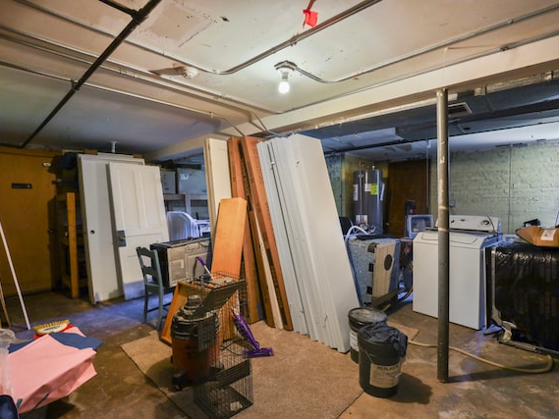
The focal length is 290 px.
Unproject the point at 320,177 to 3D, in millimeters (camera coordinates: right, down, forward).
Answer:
(419, -329, 2981)

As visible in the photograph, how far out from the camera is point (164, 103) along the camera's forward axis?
287 centimetres

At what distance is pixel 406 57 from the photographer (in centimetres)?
205

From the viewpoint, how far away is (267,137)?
3.72m

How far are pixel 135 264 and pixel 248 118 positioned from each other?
262 centimetres

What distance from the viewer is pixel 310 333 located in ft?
9.30

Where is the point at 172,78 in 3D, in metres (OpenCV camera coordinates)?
(-0.87, -1.07, 2.37)

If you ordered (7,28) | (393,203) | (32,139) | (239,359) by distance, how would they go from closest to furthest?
1. (7,28)
2. (239,359)
3. (32,139)
4. (393,203)

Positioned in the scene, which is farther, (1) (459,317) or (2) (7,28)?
(1) (459,317)

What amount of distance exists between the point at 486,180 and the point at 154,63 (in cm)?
643

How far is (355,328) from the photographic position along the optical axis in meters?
2.34

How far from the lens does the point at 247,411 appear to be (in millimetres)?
1862

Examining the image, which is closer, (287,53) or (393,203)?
(287,53)

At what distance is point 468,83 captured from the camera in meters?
2.17

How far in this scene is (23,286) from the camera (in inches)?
169

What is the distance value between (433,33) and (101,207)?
4.31 m

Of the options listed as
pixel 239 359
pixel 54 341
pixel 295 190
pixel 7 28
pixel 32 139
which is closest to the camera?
pixel 7 28

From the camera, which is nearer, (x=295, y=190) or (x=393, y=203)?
(x=295, y=190)

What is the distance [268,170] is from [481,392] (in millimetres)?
2516

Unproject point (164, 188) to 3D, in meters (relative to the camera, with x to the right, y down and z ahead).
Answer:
(-2.24, -0.40, 5.70)

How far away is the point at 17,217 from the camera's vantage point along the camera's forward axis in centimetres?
425

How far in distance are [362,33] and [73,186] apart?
454 cm

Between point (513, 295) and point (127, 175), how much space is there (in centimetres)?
473
